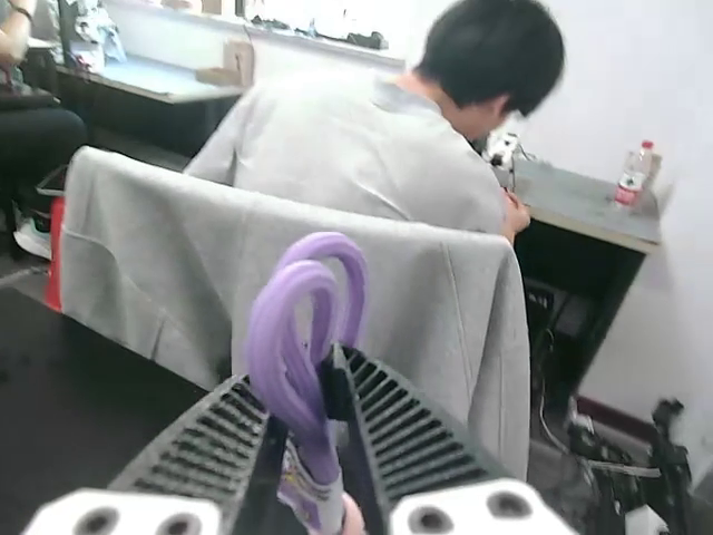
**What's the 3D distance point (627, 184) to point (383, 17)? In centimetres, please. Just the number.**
137.5

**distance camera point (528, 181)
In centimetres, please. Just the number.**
174.3

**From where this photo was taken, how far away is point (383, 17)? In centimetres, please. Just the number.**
239.7

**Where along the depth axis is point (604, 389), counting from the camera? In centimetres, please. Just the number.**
179.3

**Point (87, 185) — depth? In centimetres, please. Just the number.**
53.6

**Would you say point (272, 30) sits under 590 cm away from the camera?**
yes

